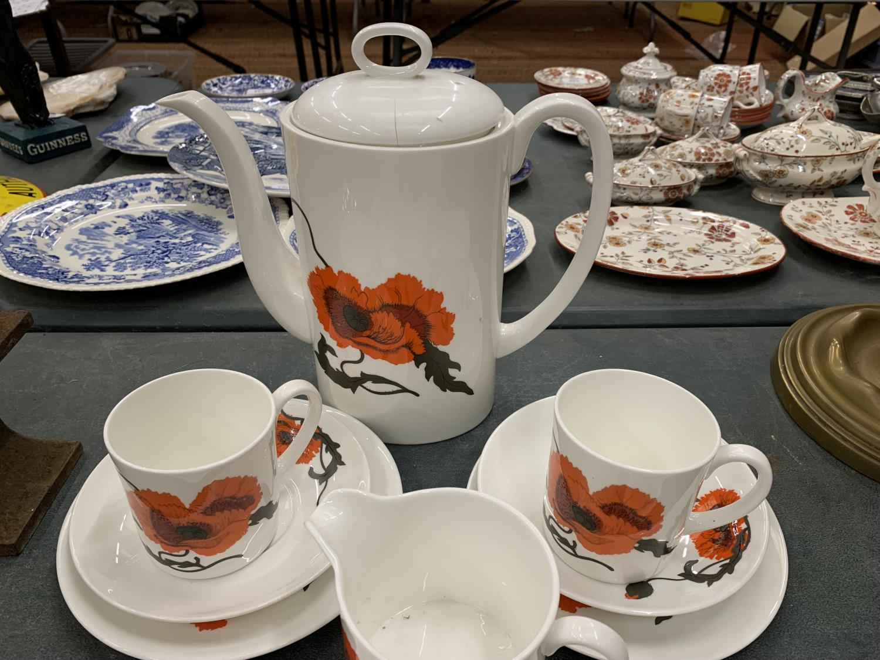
For a 20cm opening, is the orange floral teacup located at (633, 473) narrow enough? Yes
For a 10cm opening, is the floral decorated teapot located at (399, 234) narrow enough? No
size check: the coffee pot lid located at (397, 100) or the orange floral plate located at (242, 587), which wins? The orange floral plate
I'd like the distance from the camera to the orange floral plate located at (242, 587). Use cm. 41.2cm
Given the floral decorated teapot located at (399, 234) and the blue and white willow plate located at (511, 241), return the one farther from the camera. The blue and white willow plate
